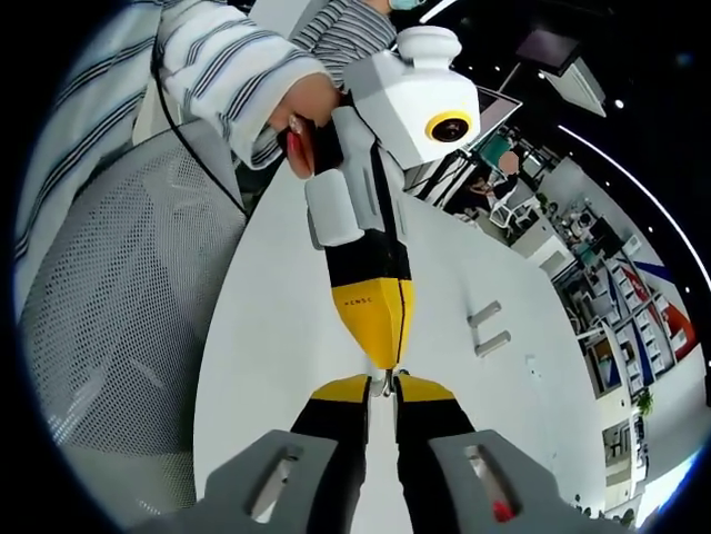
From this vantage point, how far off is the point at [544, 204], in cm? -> 347.6 cm
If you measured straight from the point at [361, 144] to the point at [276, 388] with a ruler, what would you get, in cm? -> 21.9 cm
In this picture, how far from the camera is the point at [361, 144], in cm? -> 10.3 cm
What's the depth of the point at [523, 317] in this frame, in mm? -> 526 mm
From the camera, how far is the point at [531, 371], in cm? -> 40.4 cm
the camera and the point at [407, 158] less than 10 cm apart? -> no
